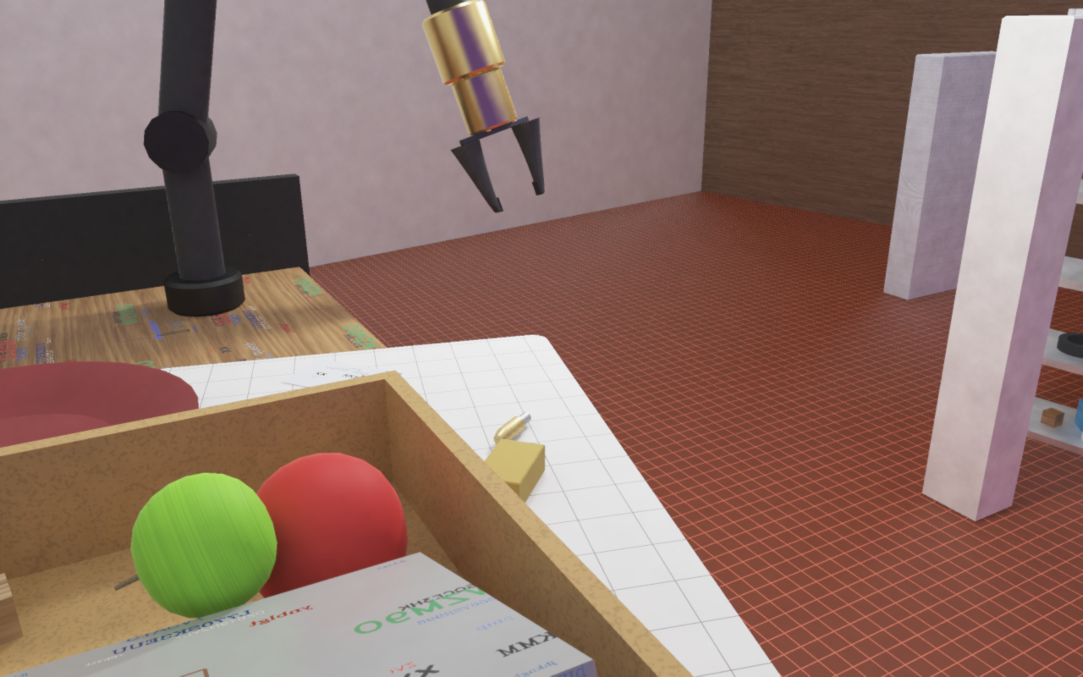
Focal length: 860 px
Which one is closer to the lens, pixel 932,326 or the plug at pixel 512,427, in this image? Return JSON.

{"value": "plug at pixel 512,427"}

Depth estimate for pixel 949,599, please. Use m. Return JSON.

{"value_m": 1.43}

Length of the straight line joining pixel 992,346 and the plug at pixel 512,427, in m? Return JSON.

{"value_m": 1.25}

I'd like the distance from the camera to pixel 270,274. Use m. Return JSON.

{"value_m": 1.02}

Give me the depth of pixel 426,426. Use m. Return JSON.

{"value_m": 0.47}

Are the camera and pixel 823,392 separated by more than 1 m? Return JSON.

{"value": true}

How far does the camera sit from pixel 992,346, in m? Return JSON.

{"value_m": 1.54}

